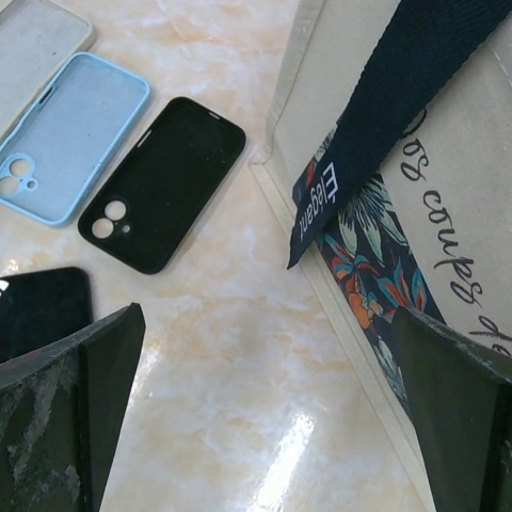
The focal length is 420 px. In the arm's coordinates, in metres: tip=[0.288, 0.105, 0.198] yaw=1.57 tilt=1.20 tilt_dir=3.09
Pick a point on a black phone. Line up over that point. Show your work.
Black phone: at (38, 308)
Where the gripper would land: (238, 360)
Error right in the picture ≈ -0.150 m
Error up in the picture ≈ 0.034 m
Picture right, in the arm's axes = (cos(yaw), sin(yaw)) = (cos(1.57), sin(1.57)) = (0.001, 1.000)
Picture up, in the arm's axes = (-sin(yaw), cos(yaw)) = (-1.000, 0.001)
Move = error right · picture right + error up · picture up = -0.150 · (0.001, 1.000) + 0.034 · (-1.000, 0.001) = (-0.034, -0.150) m
New position = tip + move = (0.288, 0.105) + (-0.034, -0.150) = (0.254, -0.045) m
Distance to move = √((-0.034)² + (-0.150)²) = 0.154 m
Already lined up (within 0.02 m)? 0.154 ≥ 0.02, so no
